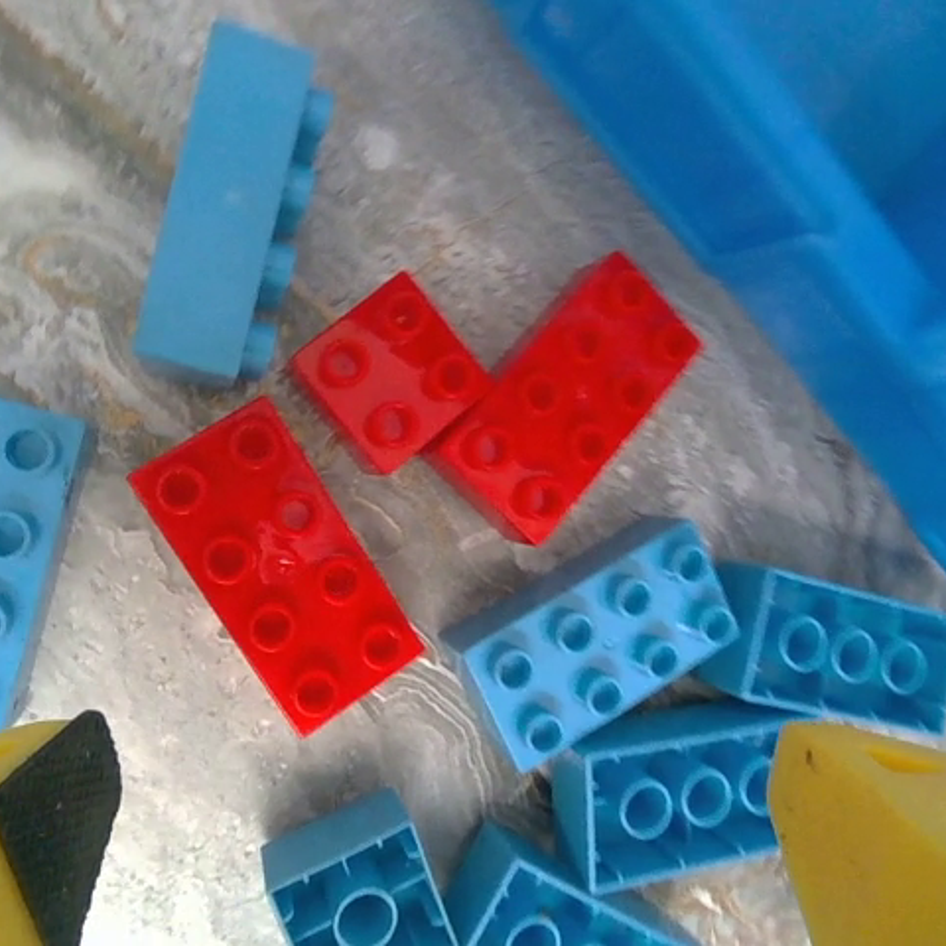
After turning the image 90 degrees counterclockwise, is the red rectangular plastic brick at (387, 369) below or above the red lego at (239, 501)?

above

To bring the red lego at (239, 501) horizontally closer to the red rectangular plastic brick at (387, 369), is moving it leftward in the image the wrong way?

yes

